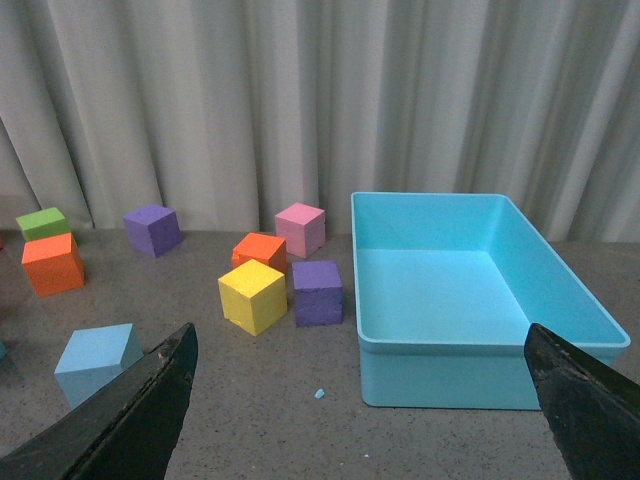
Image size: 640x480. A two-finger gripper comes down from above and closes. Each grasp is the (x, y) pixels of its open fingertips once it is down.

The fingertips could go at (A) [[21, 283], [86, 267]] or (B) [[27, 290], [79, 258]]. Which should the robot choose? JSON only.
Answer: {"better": "A", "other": "finger_hits_object"}

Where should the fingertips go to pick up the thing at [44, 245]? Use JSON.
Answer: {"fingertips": [[23, 272], [87, 257]]}

